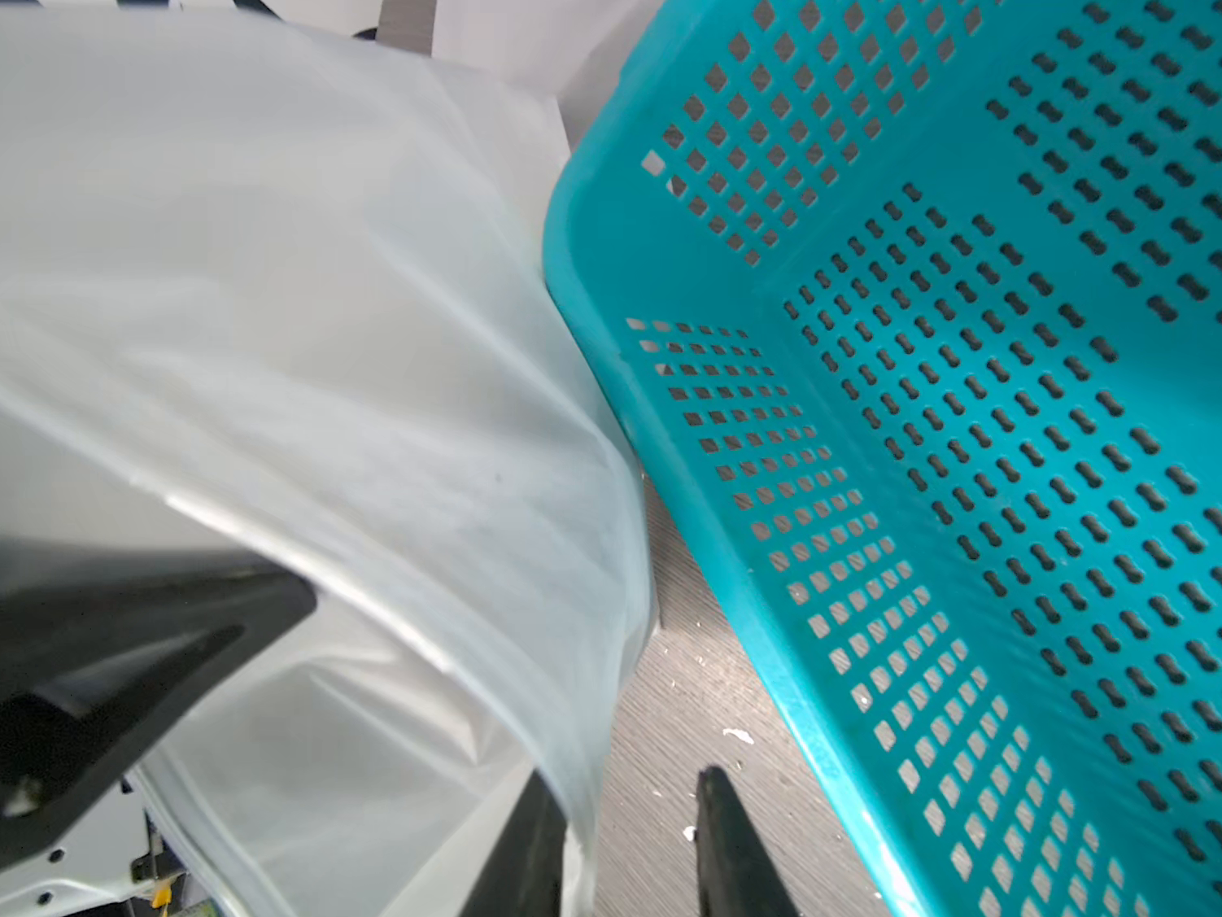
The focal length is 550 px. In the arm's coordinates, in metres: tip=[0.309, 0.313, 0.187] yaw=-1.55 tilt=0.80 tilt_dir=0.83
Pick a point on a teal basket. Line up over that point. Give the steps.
Teal basket: at (998, 269)
Spot straight below the gripper: (794, 694)
Gap right in the image ≈ 0.043 m
Gap up in the image ≈ 0.133 m
Image right, in the arm's axes = (cos(yaw), sin(yaw)) = (cos(-1.55), sin(-1.55)) = (0.021, -1.000)
Image up, in the arm's axes = (-sin(yaw), cos(yaw)) = (1.000, 0.021)
Move = gap right × image right + gap up × image up = 0.043 × (0.021, -1.000) + 0.133 × (1.000, 0.021) = (0.134, -0.040) m
Goal = tip + move = (0.309, 0.313) + (0.134, -0.040) = (0.443, 0.273) m
Length of the move = √(0.134² + (-0.040)²) = 0.140 m
Lined up before the move (within 0.02 m)? 0.140 ≥ 0.02, so no
